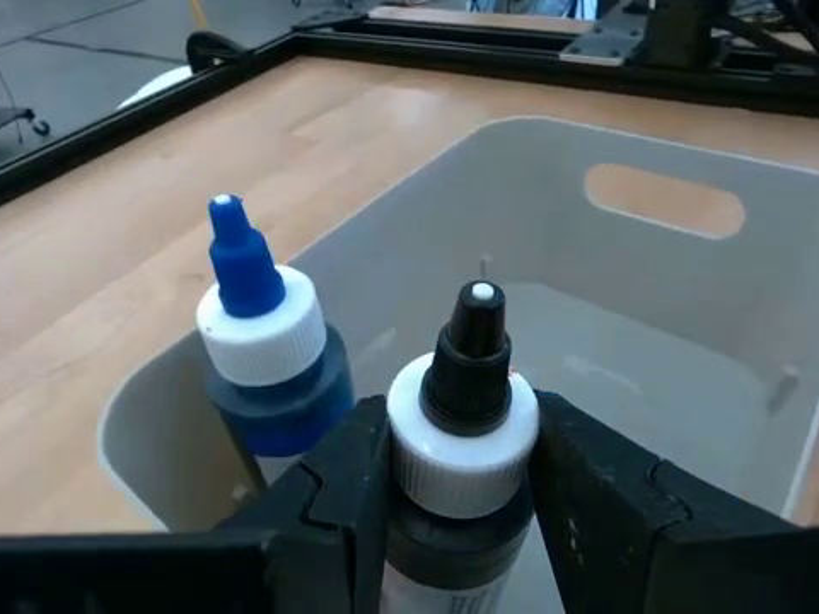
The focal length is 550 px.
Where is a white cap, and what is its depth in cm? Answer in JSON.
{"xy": [459, 471], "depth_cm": 8.9}
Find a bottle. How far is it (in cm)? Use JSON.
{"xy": [278, 382], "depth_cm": 11.9}
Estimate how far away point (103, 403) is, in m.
0.242
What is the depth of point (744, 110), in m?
0.393
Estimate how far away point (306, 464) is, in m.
0.075
